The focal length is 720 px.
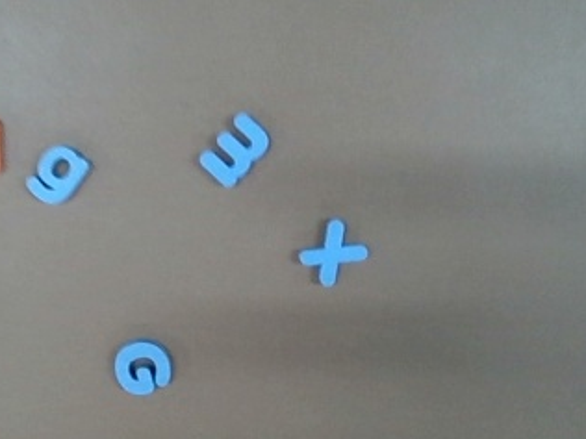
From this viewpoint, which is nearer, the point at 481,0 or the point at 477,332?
the point at 481,0

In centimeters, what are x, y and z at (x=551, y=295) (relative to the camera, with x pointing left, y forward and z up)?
(-14.9, 44.0, -4.5)

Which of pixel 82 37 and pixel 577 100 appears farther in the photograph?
pixel 577 100

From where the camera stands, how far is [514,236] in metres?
0.432

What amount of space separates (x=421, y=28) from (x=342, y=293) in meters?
0.153

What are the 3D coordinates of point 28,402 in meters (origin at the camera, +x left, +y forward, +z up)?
(0.156, 0.406, -0.109)

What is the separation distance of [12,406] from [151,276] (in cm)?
11.5

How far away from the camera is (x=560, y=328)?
44.4cm

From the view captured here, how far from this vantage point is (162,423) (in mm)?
419

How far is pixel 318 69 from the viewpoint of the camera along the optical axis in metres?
0.403

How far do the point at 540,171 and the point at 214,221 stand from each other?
0.186 m

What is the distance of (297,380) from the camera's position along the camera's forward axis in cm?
42.6

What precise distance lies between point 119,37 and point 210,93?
58 mm

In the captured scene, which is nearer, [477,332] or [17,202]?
[17,202]

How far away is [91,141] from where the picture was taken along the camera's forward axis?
0.390 m

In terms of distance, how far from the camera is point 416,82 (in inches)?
16.19

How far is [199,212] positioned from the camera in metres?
0.404

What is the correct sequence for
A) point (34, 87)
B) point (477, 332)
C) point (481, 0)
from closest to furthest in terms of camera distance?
1. point (34, 87)
2. point (481, 0)
3. point (477, 332)

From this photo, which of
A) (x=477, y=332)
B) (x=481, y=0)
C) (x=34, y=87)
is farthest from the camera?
(x=477, y=332)

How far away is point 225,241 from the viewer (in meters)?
0.409

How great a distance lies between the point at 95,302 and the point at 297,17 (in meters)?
0.195

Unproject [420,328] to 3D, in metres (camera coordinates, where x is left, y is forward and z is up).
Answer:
(-0.073, 0.432, -0.064)

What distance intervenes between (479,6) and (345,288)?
0.560 ft
